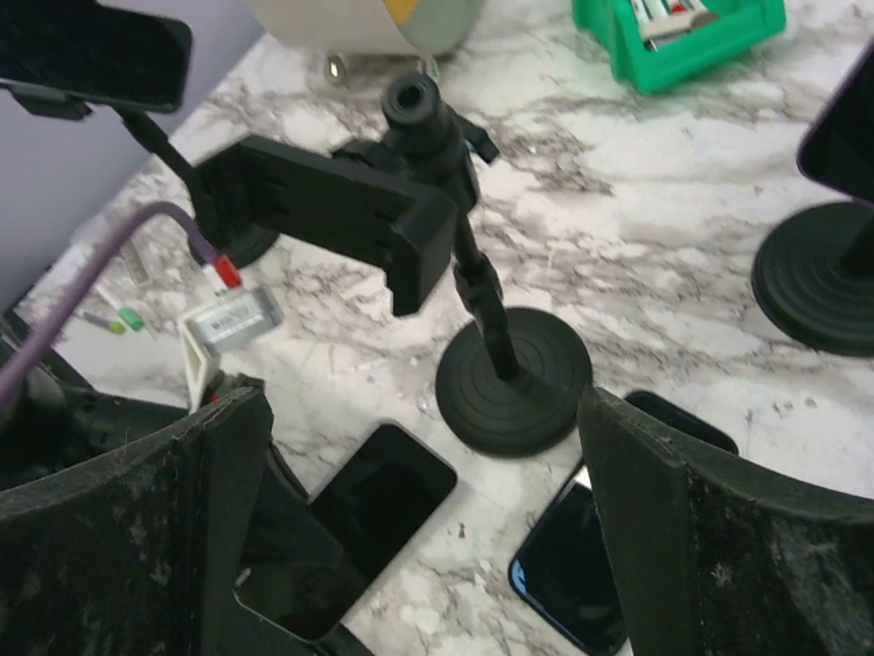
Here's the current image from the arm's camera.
**Question:** Which horizontal direction in the frame leads the black clamp stand @ (814, 263) to the black phone @ (384, 492)?
**Answer:** left

**Question:** Based on this photo, does the purple phone @ (836, 153) appear left of the end effector? Write 1 for yes and 0 for no.
**Answer:** 0

**Question:** On the screen, to get to the purple phone @ (836, 153), which vertical direction does the black phone @ (384, 492) need to take?
**Answer:** up

**Question:** Would getting the black clamp stand @ (814, 263) to the purple phone @ (836, 153) involve moving it closer to the camera or farther from the camera?
**Answer:** closer

